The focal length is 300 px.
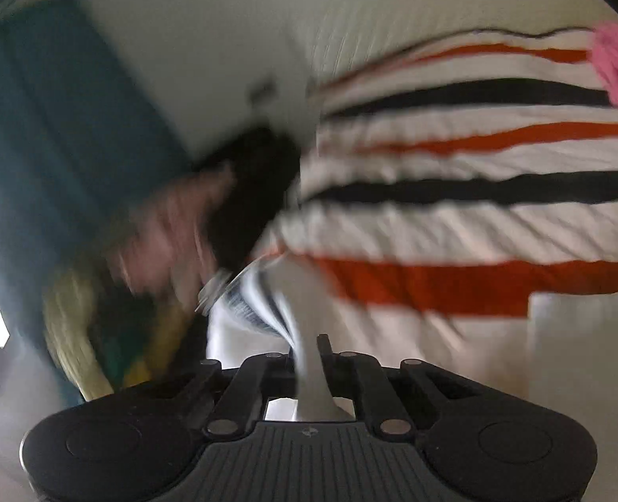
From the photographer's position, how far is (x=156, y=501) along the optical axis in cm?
3.2

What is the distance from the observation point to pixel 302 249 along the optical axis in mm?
505

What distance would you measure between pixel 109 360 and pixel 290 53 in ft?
4.583

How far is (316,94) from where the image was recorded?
4.051ft

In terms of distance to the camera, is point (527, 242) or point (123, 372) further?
point (123, 372)

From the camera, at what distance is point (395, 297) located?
0.371 metres

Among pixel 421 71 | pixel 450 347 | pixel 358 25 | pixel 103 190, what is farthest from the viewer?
pixel 103 190

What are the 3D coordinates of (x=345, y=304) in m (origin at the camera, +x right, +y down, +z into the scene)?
(0.050, 0.073, 0.394)

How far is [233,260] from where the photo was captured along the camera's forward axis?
0.969 m

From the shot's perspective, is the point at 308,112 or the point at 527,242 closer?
the point at 527,242

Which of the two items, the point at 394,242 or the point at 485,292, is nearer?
the point at 485,292

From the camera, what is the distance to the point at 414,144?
60.6 cm

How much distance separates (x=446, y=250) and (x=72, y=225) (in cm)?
141.9

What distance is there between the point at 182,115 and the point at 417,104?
4.625 ft

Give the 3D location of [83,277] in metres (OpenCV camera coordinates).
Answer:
(-0.869, 0.086, 0.891)

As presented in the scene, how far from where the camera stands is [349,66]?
98.3 cm

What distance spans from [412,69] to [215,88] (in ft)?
3.499

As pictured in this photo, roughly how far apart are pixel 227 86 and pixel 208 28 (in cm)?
34.6

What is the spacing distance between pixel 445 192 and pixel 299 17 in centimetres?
100.7

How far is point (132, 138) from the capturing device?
51.94 inches

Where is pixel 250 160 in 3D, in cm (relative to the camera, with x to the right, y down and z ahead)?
(-30.7, -47.9, 149.1)

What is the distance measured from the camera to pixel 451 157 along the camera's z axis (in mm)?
521

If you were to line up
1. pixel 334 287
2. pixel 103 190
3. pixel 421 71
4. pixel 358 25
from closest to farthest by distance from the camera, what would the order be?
pixel 334 287, pixel 421 71, pixel 358 25, pixel 103 190
